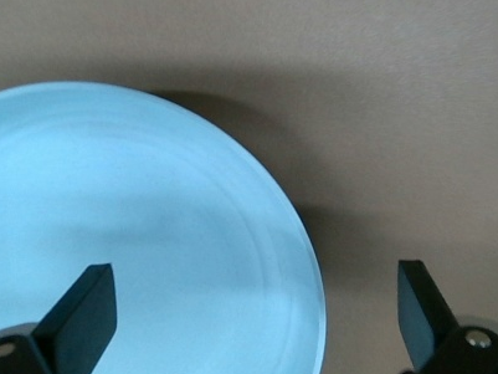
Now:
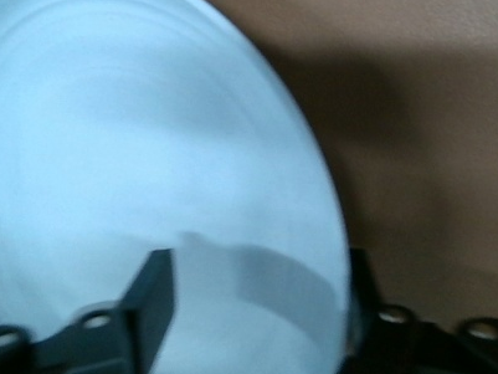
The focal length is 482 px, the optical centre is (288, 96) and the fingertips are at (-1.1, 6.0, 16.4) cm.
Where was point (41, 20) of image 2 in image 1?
[14, 136]
